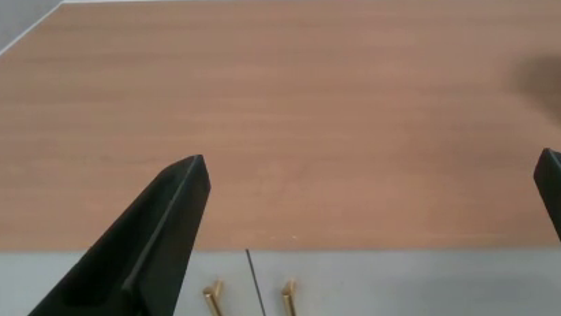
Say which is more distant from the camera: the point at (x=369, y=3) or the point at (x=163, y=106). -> point at (x=369, y=3)
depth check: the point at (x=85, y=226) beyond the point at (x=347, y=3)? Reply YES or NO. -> NO
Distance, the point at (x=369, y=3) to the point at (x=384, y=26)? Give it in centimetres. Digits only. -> 10.3
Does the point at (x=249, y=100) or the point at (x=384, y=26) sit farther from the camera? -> point at (x=384, y=26)
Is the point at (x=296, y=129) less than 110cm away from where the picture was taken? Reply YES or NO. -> YES
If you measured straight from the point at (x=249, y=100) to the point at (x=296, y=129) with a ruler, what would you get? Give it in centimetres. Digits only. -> 9.3
